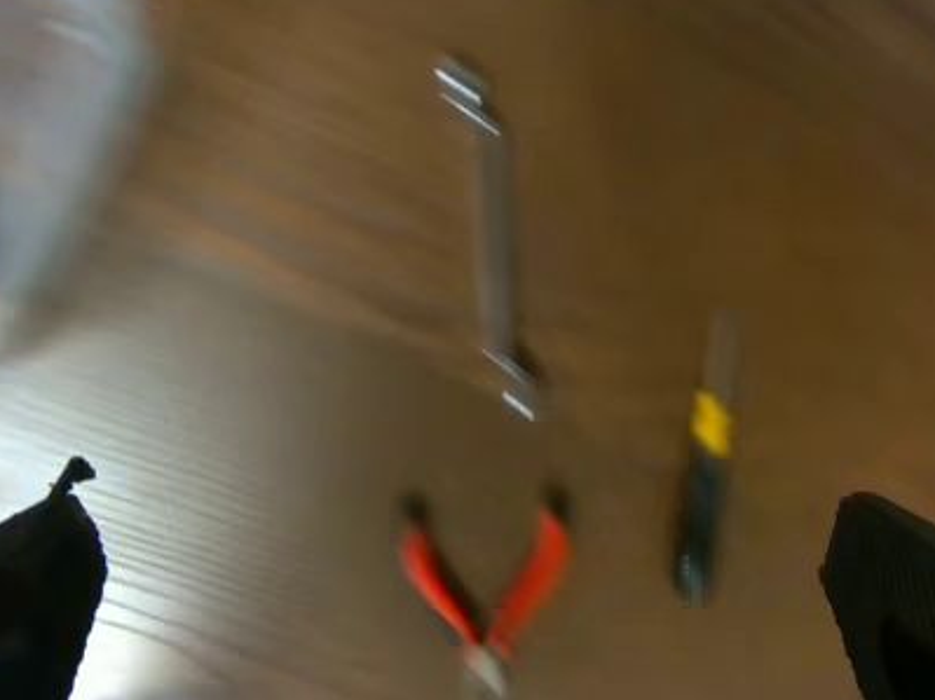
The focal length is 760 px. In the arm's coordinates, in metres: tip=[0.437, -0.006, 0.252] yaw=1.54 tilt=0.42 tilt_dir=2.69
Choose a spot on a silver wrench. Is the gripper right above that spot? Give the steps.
Silver wrench: at (460, 83)
Going straight down, the gripper lands at: (359, 324)
Offset right in the picture ≈ 0.047 m
Offset up in the picture ≈ 0.111 m
Picture right, in the arm's axes = (cos(yaw), sin(yaw)) = (cos(1.54), sin(1.54)) = (0.031, 1.000)
Picture up, in the arm's axes = (-sin(yaw), cos(yaw)) = (-1.000, 0.031)
Move = offset right × picture right + offset up × picture up = 0.047 × (0.031, 1.000) + 0.111 × (-1.000, 0.031) = (-0.110, 0.050) m
New position = tip + move = (0.437, -0.006) + (-0.110, 0.050) = (0.327, 0.044) m
Length of the move = √((-0.110)² + 0.050²) = 0.121 m
Lined up (within 0.02 m)? 0.121 ≥ 0.02, so no
